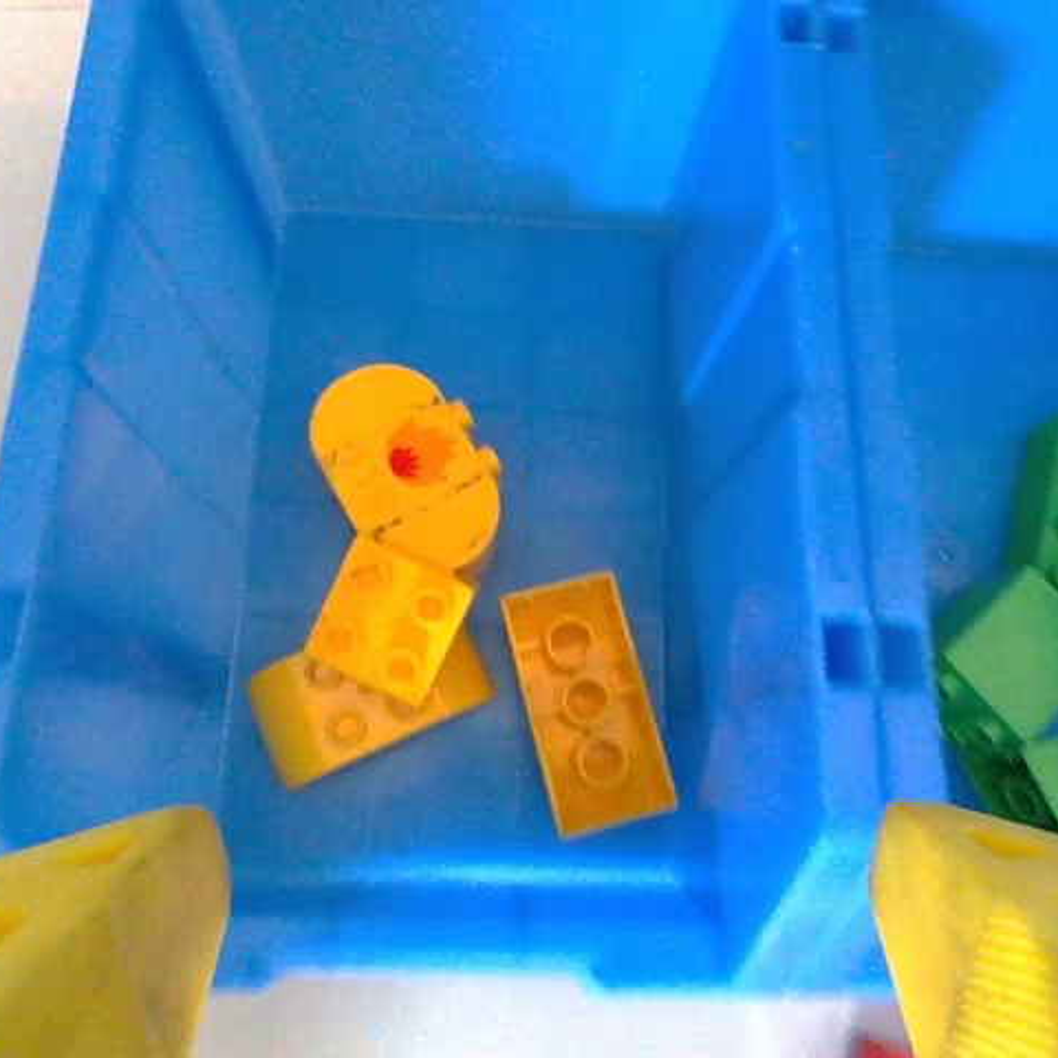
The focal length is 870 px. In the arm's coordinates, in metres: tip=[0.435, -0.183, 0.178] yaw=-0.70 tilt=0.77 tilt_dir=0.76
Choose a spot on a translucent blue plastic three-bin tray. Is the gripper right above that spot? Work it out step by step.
Translucent blue plastic three-bin tray: pixel (776, 441)
Where the gripper would land: (491, 827)
Error right in the image ~ 0.052 m
Error up in the image ~ 0.072 m
Image right, in the arm's axes = (cos(yaw), sin(yaw)) = (cos(-0.70), sin(-0.70)) = (0.765, -0.644)
Image up, in the arm's axes = (-sin(yaw), cos(yaw)) = (0.644, 0.765)
Move = error right * image right + error up * image up = 0.052 * (0.765, -0.644) + 0.072 * (0.644, 0.765) = (0.086, 0.022) m
Target = tip + move = (0.435, -0.183) + (0.086, 0.022) = (0.521, -0.161) m
Distance to move = sqrt(0.086**2 + 0.022**2) = 0.089 m
Lined up (within 0.02 m)? 0.089 >= 0.02, so no
